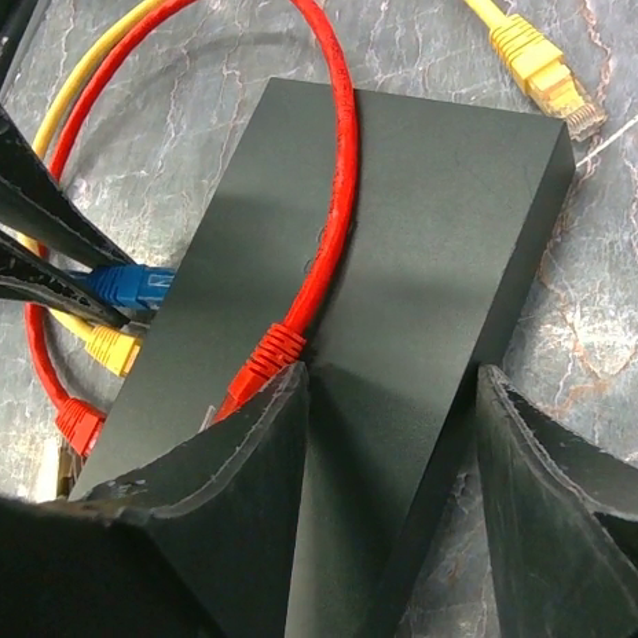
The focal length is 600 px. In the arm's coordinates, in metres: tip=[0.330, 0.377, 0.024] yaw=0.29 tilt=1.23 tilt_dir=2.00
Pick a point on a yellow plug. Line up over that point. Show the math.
Yellow plug: at (530, 54)
Spot straight below the gripper: (391, 378)
Error right in the picture: about 0.040 m
Error up in the picture: about 0.093 m
Picture right, in the arm's axes = (cos(yaw), sin(yaw)) = (cos(0.29), sin(0.29)) = (0.958, 0.286)
Picture up, in the arm's axes = (-sin(yaw), cos(yaw)) = (-0.286, 0.958)
Move = error right * picture right + error up * picture up = 0.040 * (0.958, 0.286) + 0.093 * (-0.286, 0.958) = (0.012, 0.101) m
Goal = tip + move = (0.330, 0.377) + (0.012, 0.101) = (0.342, 0.478) m
Distance to move = sqrt(0.012^2 + 0.101^2) = 0.102 m
Lined up before the move (within 0.02 m)? 0.102 >= 0.02, so no
